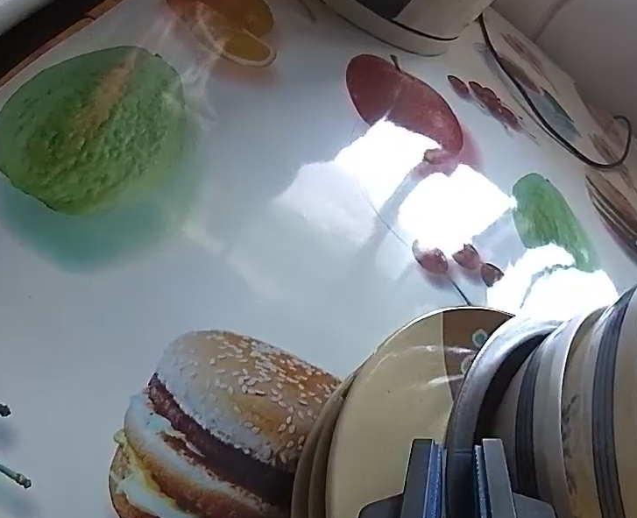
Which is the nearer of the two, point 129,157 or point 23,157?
point 23,157

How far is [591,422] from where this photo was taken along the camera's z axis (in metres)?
0.095

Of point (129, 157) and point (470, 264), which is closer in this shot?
point (129, 157)

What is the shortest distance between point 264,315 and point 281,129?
9.4cm

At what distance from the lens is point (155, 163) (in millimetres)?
196

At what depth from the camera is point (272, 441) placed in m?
0.163

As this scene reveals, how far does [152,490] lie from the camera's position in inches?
5.41

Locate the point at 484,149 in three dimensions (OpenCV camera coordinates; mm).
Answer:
(102, -71, 325)

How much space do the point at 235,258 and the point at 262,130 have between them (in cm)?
6.9

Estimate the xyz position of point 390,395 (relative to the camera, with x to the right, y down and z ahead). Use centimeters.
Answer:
(2.0, 3.9, 14.9)

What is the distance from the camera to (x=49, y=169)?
0.563ft

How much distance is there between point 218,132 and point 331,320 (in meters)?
0.091

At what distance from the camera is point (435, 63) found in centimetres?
35.8

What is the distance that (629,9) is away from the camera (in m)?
0.473

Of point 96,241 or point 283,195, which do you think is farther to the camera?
point 283,195

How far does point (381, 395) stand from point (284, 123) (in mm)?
142

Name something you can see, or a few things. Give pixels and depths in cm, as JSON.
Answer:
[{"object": "plates", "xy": [387, 432], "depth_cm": 14.3}, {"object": "table", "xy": [248, 223], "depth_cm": 20.4}]

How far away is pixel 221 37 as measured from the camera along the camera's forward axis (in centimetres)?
25.1
